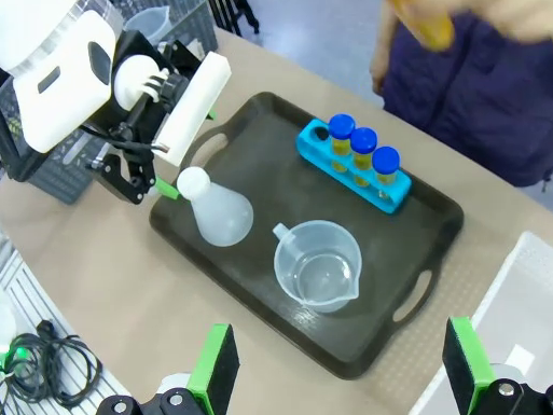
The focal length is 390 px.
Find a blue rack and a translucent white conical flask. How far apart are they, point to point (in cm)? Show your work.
Blue rack: pixel (314, 147), depth ~ 53.7 cm
Translucent white conical flask: pixel (222, 211), depth ~ 48.2 cm
Gap in the image plane ~ 14.5 cm
Depth gap = 53.7 - 48.2 = 5.5 cm
Total distance = sqrt(gap in the image plane**2 + depth gap**2) = sqrt(14.5**2 + 5.5**2) = 15.5 cm
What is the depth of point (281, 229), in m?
0.458
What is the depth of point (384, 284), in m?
0.525
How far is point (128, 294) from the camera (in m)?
0.536
